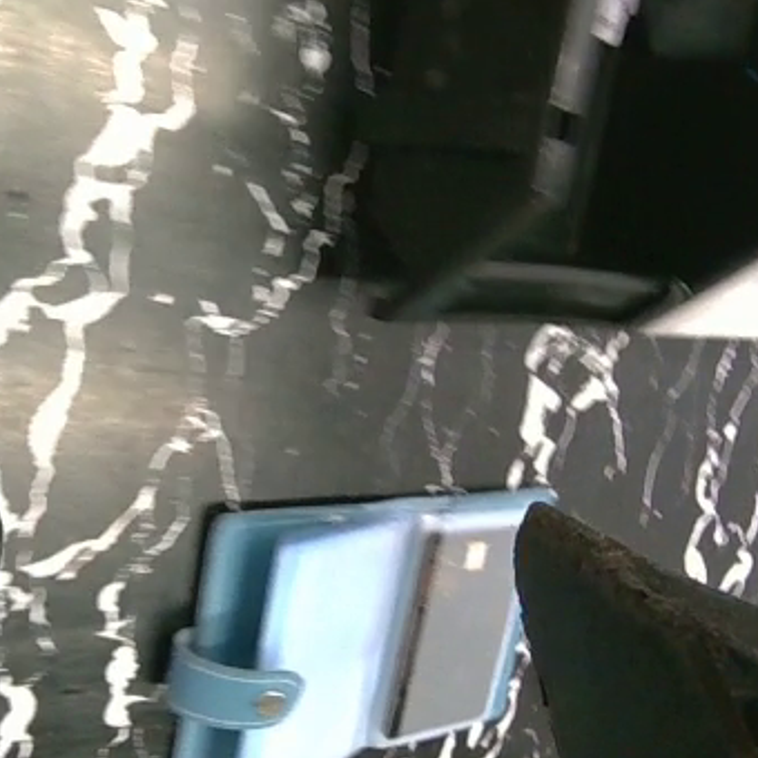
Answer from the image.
1. Tell me the gap between the fingertips and the card holder seen at (331, 640). [millimeters]
160
